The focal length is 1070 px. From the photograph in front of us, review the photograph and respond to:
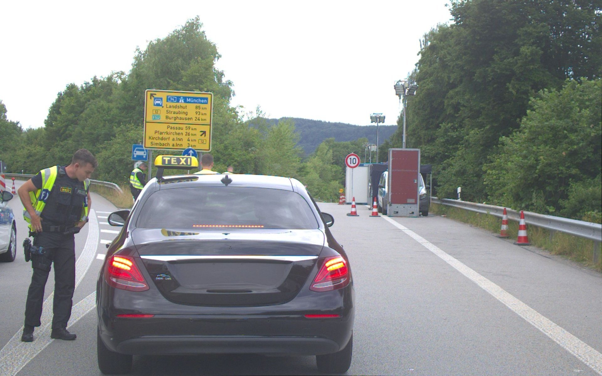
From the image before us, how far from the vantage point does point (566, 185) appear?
998 inches

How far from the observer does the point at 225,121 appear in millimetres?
63055

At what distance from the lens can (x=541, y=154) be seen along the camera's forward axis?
26420 millimetres

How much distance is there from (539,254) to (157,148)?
3816 centimetres

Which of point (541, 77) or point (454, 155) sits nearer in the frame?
point (541, 77)

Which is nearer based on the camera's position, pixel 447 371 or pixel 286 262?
pixel 286 262

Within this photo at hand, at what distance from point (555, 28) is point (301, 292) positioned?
36.2 m

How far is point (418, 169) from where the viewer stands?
42.4 m

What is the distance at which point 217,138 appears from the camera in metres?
53.0

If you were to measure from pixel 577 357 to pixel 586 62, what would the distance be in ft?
120

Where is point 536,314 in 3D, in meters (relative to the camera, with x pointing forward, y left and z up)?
(11.82, -2.62, -1.43)

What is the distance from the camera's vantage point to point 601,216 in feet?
69.4

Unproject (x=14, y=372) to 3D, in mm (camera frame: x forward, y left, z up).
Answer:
(8009, 2122, -1397)

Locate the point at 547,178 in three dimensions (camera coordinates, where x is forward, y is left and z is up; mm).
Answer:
(26425, -6126, 137)

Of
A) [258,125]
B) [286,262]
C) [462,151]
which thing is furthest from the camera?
[258,125]

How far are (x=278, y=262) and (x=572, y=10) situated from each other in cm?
3673

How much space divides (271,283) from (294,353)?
1.60 ft

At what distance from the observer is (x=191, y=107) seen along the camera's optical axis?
173ft

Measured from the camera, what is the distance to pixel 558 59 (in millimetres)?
43903

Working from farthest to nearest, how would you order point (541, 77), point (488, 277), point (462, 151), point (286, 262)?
point (462, 151)
point (541, 77)
point (488, 277)
point (286, 262)

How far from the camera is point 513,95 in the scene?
43653 mm

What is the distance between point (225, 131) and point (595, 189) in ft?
132

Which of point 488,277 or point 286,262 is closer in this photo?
point 286,262
